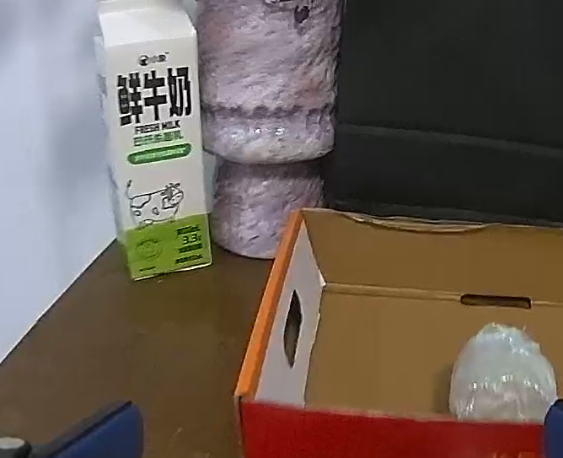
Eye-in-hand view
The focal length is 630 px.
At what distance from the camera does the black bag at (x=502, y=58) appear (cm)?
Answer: 44.9 centimetres
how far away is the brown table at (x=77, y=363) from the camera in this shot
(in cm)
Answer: 41.9 centimetres
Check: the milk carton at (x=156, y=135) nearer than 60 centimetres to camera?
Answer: Yes
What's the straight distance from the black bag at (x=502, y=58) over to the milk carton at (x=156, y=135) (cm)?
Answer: 27.4 centimetres
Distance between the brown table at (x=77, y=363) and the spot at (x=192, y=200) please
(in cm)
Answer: 16.8 centimetres
